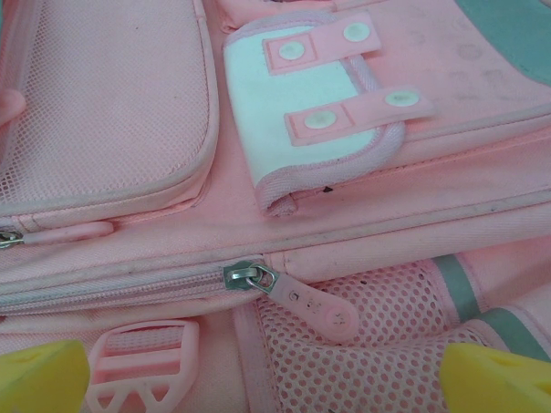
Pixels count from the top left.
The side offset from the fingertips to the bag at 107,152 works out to 7 centimetres left.
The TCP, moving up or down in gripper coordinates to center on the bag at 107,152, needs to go 3 centimetres up.
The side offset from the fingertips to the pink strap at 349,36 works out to 4 centimetres right.
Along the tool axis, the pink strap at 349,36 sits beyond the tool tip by 14 centimetres.
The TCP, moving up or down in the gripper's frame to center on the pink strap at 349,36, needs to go 8 centimetres up.
